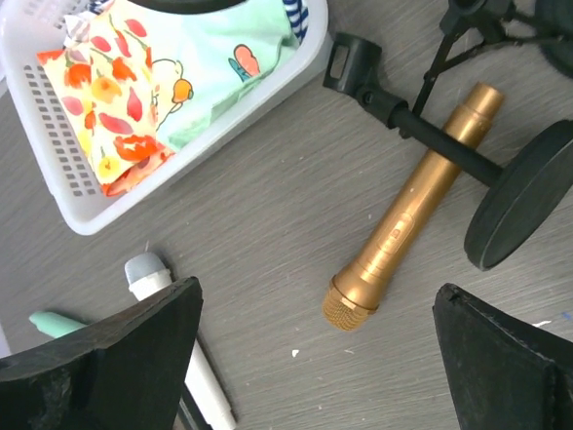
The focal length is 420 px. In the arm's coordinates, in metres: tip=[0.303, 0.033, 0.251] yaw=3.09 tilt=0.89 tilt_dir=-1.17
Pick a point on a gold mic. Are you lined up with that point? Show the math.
Gold mic: pixel (359, 283)
Where the gripper would land if it went straight down: (453, 236)
Gap right in the image ~ -0.068 m
Gap up in the image ~ -0.040 m
Image right, in the arm's axes = (cos(yaw), sin(yaw)) = (cos(3.09), sin(3.09)) = (-0.999, 0.052)
Image up, in the arm's axes = (-sin(yaw), cos(yaw)) = (-0.052, -0.999)
Move = gap right * image right + gap up * image up = -0.068 * (-0.999, 0.052) + (-0.040) * (-0.052, -0.999) = (0.070, 0.036) m
New position = tip + move = (0.303, 0.033) + (0.070, 0.036) = (0.373, 0.069) m
Distance to move = sqrt(0.070**2 + 0.036**2) = 0.079 m
Lined up (within 0.02 m)? 0.079 >= 0.02, so no
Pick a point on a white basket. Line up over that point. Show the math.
White basket: pixel (63, 171)
Where the gripper would land if it went straight down: (453, 236)
Gap right in the image ~ -0.387 m
Gap up in the image ~ 0.060 m
Image right, in the arm's axes = (cos(yaw), sin(yaw)) = (cos(3.09), sin(3.09)) = (-0.999, 0.052)
Image up, in the arm's axes = (-sin(yaw), cos(yaw)) = (-0.052, -0.999)
Move = gap right * image right + gap up * image up = -0.387 * (-0.999, 0.052) + 0.060 * (-0.052, -0.999) = (0.383, -0.080) m
New position = tip + move = (0.303, 0.033) + (0.383, -0.080) = (0.686, -0.047) m
Distance to move = sqrt(0.383**2 + (-0.080)**2) = 0.391 m
Lined up already (within 0.02 m)? 0.391 >= 0.02, so no
